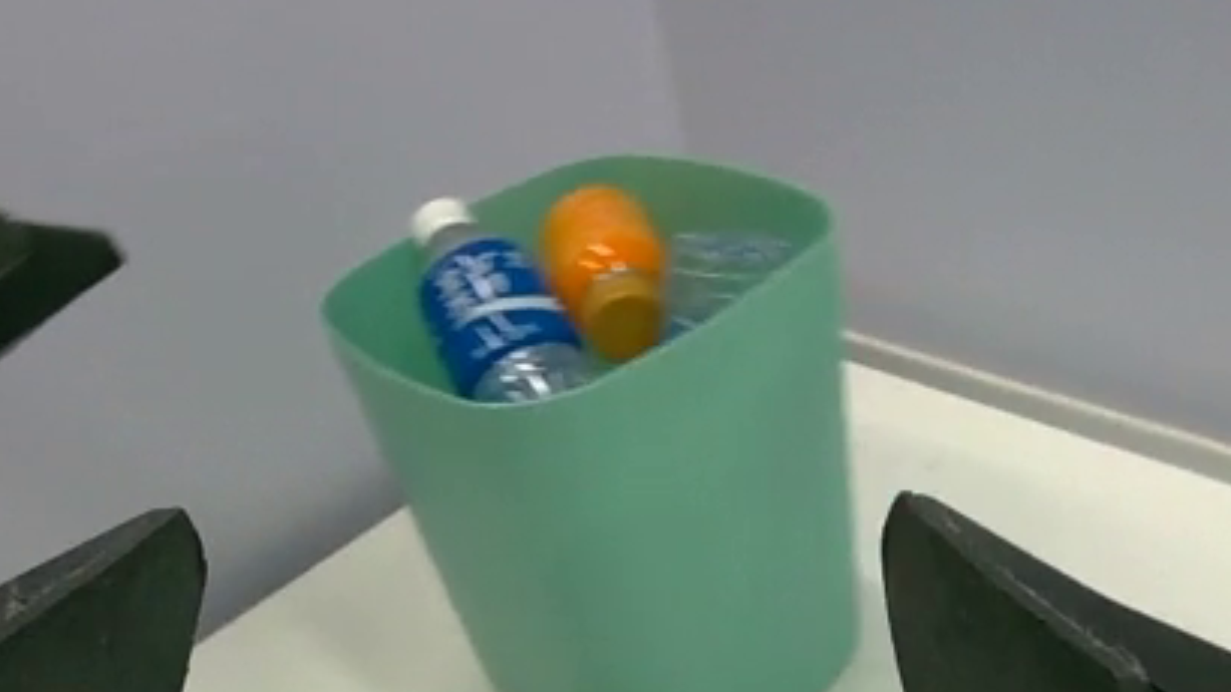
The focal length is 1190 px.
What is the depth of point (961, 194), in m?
0.793
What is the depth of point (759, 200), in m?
0.559
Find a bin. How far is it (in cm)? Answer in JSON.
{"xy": [639, 534], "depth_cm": 49.3}
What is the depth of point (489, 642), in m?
0.578
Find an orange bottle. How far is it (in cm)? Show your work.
Pixel: (606, 251)
Edges: (557, 296), (662, 244)
Apparent span = √((662 − 557)² + (296 − 244)²) = 117 px
True span ≈ 6.0 cm
Distance = focal length × true span ÷ apparent span = 1190 × 6.0 ÷ 117 = 61.0 cm
